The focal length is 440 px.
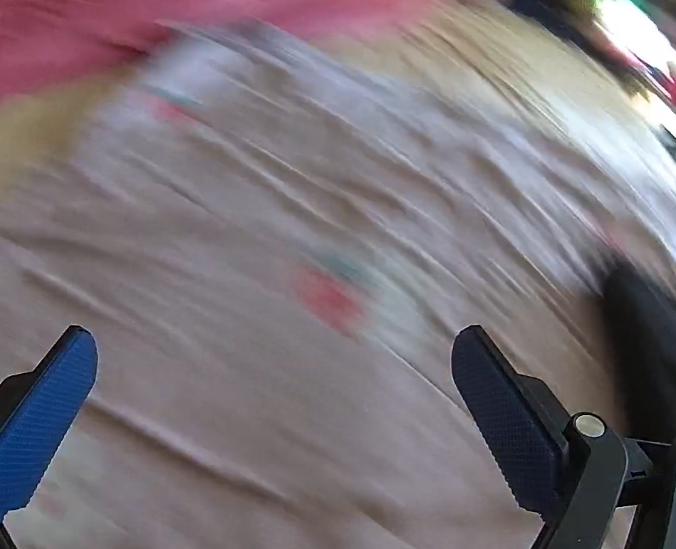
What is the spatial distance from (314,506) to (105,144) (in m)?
0.391

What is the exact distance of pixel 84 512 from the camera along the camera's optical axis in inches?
7.70

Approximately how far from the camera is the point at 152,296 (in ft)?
0.996

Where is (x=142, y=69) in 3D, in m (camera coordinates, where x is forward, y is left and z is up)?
(0.514, 0.267, 0.281)

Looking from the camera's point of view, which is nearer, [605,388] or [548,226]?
[605,388]

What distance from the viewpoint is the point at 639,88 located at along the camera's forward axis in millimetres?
1305

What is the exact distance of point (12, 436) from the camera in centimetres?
6.1

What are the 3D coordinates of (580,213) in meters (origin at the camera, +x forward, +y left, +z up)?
(0.513, -0.323, 0.067)

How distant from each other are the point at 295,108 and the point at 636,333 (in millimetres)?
463

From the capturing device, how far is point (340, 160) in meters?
0.453

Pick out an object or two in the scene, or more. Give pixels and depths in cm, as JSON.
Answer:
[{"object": "pink cloth", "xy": [1, 21], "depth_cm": 42.6}, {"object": "pale pink garment", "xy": [243, 257], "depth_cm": 34.6}]

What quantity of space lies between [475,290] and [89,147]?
409 millimetres

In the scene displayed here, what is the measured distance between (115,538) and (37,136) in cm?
43.6

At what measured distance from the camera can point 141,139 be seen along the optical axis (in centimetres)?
41.7

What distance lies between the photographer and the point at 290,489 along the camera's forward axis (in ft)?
0.793

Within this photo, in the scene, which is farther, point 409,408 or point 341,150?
point 341,150

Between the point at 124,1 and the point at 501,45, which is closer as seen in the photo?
the point at 124,1

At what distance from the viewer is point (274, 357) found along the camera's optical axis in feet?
0.987
